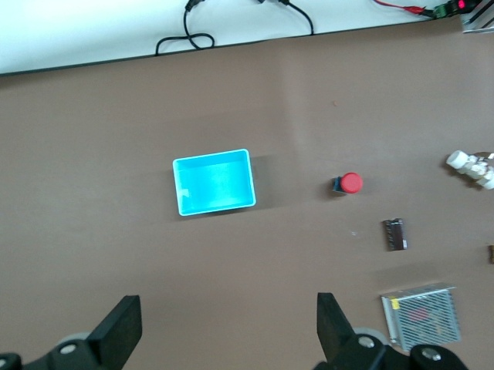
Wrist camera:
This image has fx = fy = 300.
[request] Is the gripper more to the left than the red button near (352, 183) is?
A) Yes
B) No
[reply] A)
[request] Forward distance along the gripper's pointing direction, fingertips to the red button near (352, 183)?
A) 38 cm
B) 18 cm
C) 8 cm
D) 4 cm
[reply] A)
